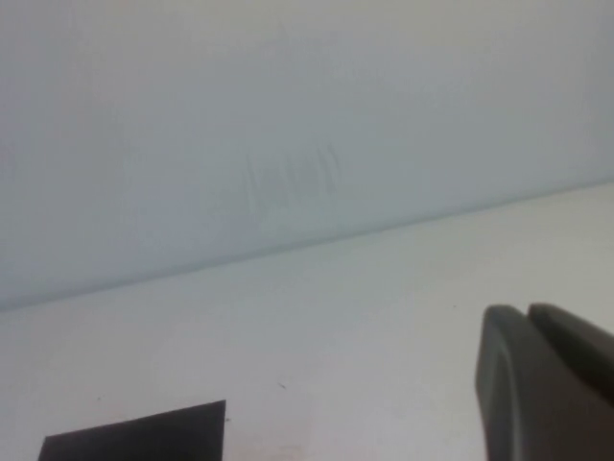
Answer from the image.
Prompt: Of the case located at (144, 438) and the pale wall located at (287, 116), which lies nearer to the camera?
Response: case

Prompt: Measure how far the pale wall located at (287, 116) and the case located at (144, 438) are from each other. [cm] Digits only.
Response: 41.1

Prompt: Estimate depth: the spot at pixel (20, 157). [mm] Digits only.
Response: 763

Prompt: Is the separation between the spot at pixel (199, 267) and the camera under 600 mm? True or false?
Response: false

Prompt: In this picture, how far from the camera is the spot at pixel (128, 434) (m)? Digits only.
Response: 0.500

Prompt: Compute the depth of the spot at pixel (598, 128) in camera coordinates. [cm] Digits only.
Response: 71.9

